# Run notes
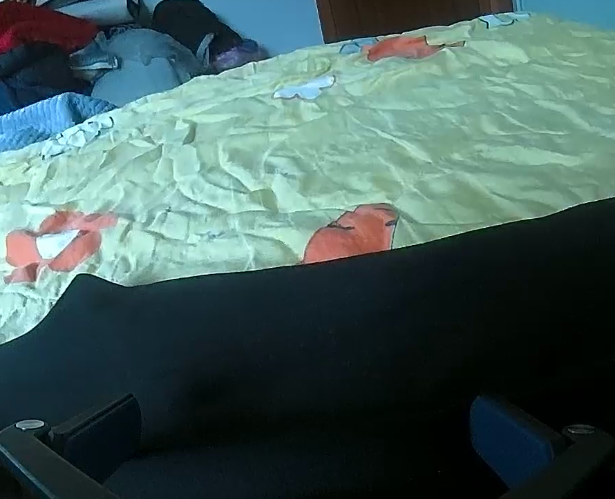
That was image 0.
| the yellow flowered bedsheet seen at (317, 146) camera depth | 350 millimetres. |
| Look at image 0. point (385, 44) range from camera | 579 millimetres. |
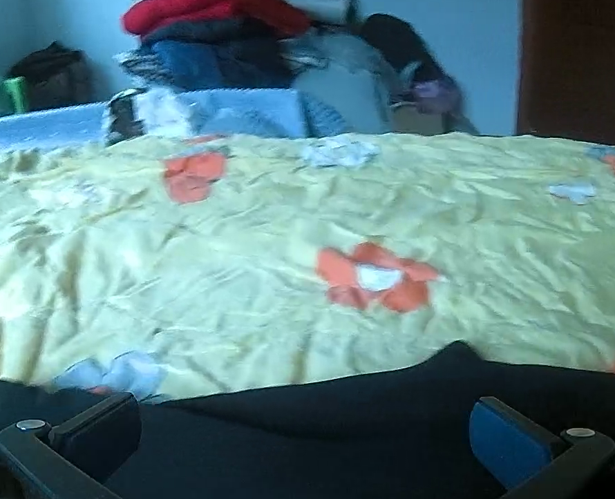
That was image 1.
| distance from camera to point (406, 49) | 2149 millimetres. |
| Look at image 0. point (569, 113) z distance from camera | 322 millimetres. |
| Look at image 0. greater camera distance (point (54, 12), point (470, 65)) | Point (54, 12). |
